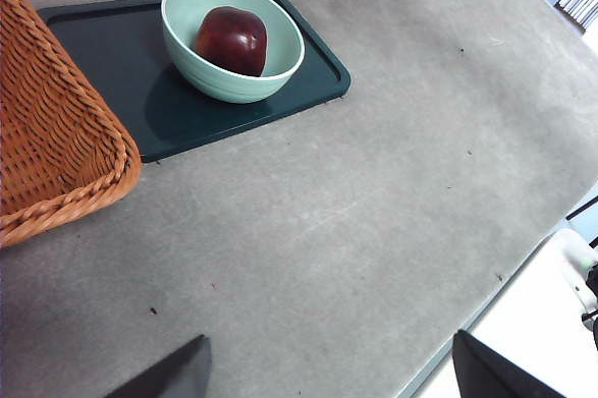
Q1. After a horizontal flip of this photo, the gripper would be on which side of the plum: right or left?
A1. left

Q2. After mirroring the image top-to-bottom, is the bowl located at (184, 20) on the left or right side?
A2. left

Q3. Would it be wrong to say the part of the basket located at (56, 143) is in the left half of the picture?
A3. no

